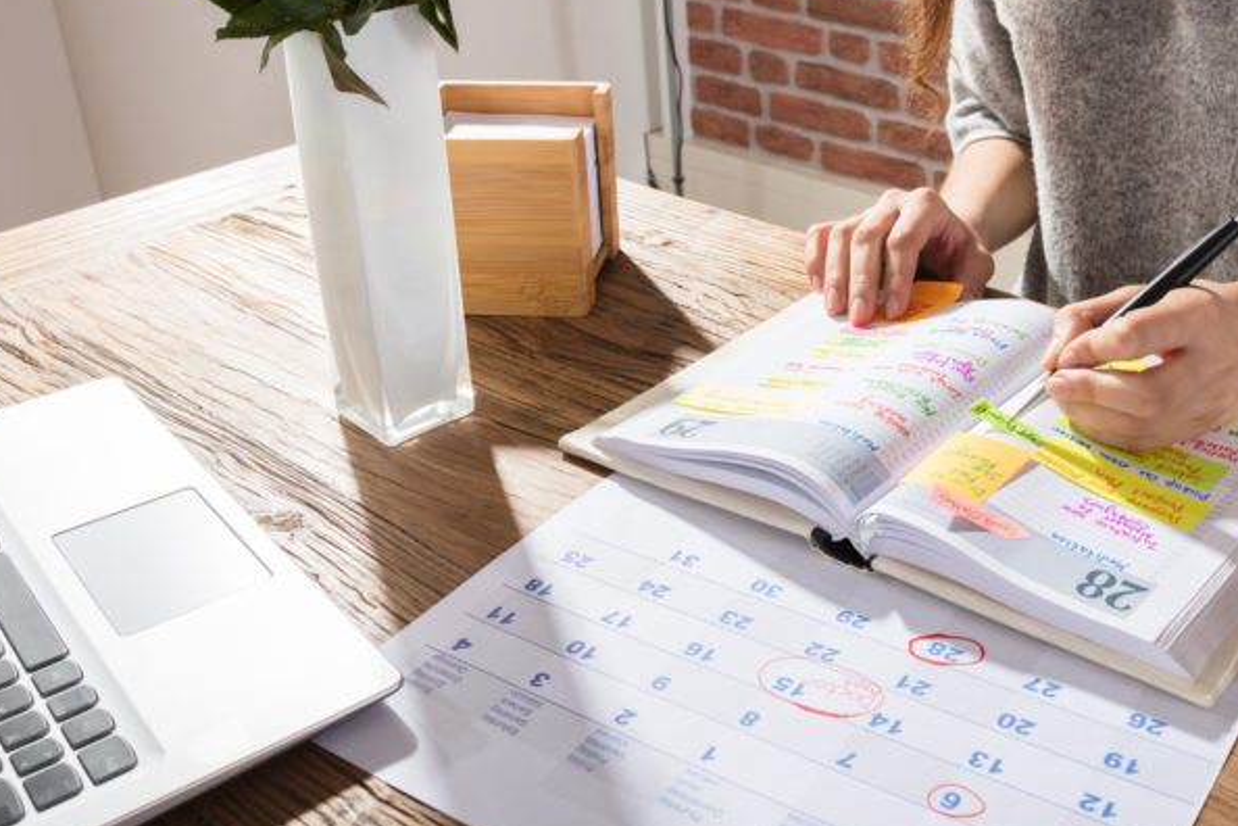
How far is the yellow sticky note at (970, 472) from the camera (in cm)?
68.7
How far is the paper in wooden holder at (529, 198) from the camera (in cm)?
91.2
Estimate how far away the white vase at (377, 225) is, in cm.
74.8
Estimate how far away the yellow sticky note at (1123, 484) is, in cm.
68.4
